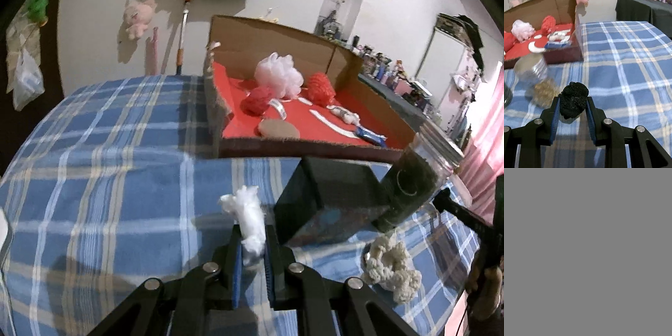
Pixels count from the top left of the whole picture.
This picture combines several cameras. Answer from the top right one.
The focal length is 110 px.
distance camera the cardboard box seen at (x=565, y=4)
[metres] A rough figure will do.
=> The camera is 0.36 m from the cardboard box seen at (x=565, y=4).
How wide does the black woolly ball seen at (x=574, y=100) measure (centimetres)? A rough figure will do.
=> Just about 3 cm.
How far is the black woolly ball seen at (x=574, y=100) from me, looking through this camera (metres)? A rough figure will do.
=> I'd estimate 0.11 m.
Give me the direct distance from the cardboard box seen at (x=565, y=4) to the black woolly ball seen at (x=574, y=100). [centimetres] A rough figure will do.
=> Best guess: 38 cm.
